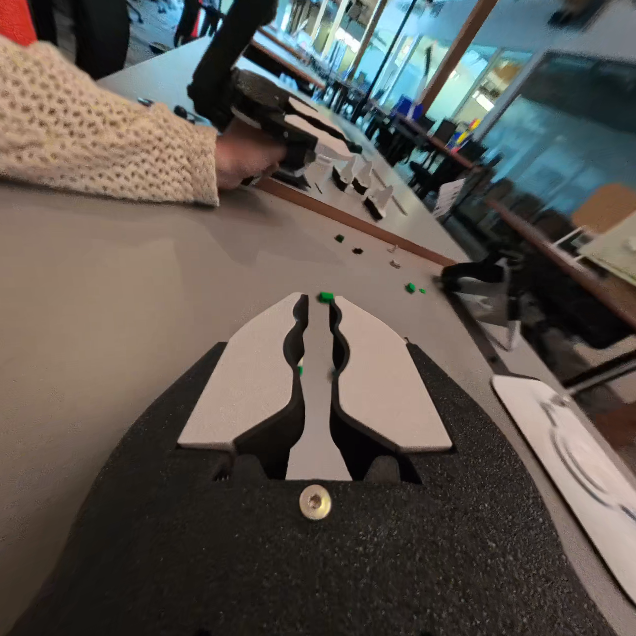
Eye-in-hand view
does the camera sit more than 2 meters from point (585, 304)
(yes/no)
No
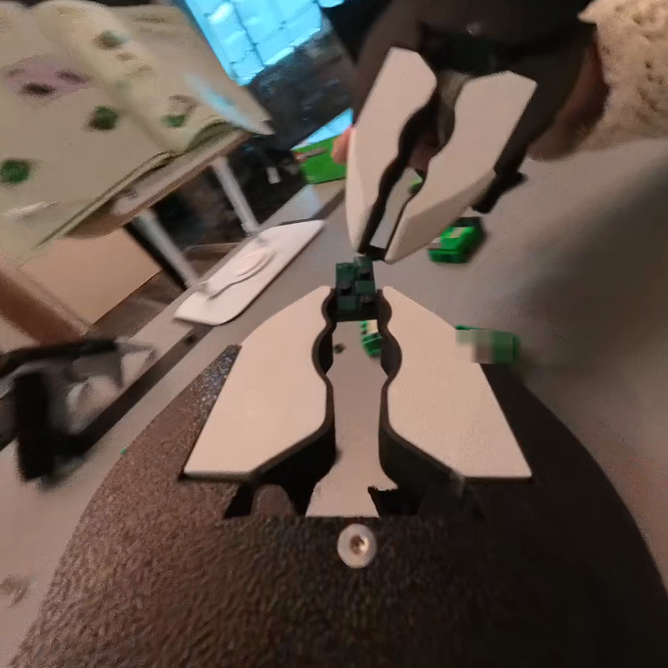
does the camera sit more than 0.1 meters from the instruction booklet located at (65, 111)
(yes/no)
Yes
